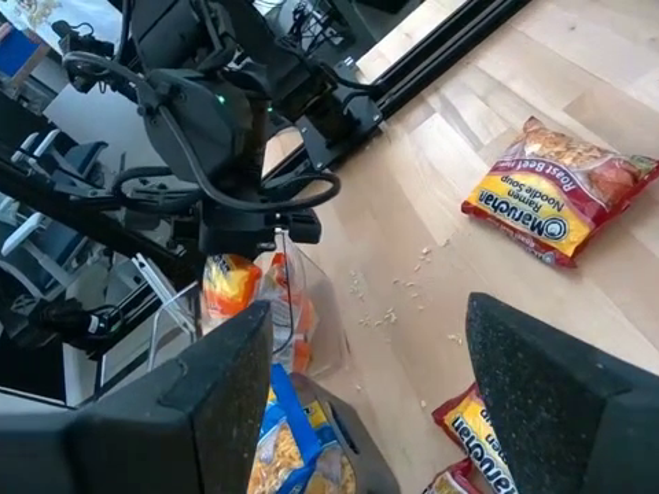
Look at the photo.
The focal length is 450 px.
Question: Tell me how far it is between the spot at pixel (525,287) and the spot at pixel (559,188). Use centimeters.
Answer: about 9.4 cm

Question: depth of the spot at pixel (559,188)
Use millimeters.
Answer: about 400 mm

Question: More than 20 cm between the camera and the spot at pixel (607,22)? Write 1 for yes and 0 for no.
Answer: 1

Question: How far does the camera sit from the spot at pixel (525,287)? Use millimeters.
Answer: about 414 mm

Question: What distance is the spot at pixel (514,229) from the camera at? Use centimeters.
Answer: about 42.5 cm

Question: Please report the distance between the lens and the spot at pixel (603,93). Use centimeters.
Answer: about 45.9 cm

